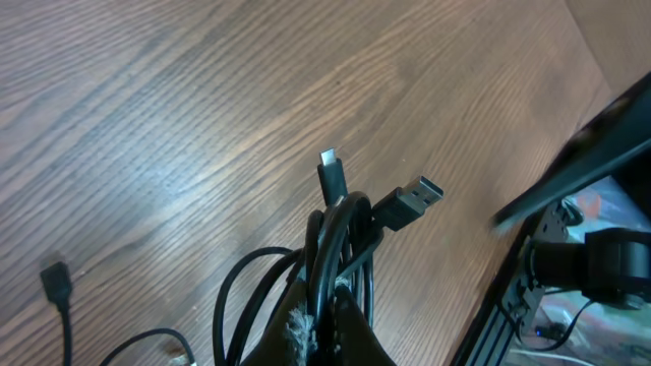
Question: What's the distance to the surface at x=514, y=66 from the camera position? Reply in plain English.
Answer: Measured from the camera, the surface at x=514, y=66 is 57.0 cm away.

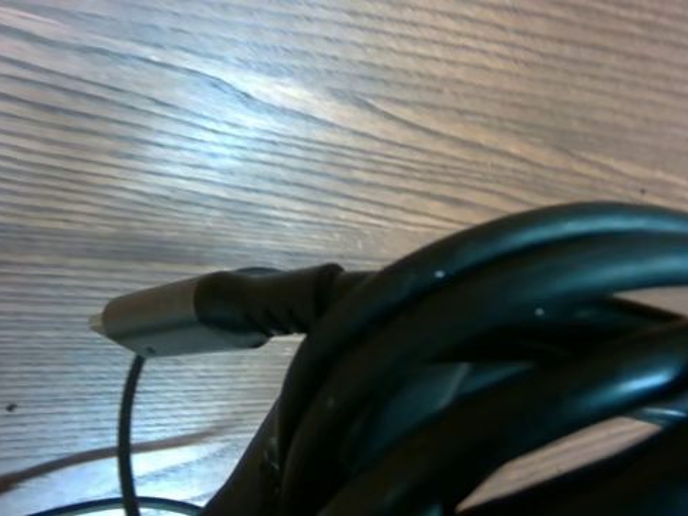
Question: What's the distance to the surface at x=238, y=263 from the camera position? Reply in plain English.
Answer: Measured from the camera, the surface at x=238, y=263 is 20.0 cm away.

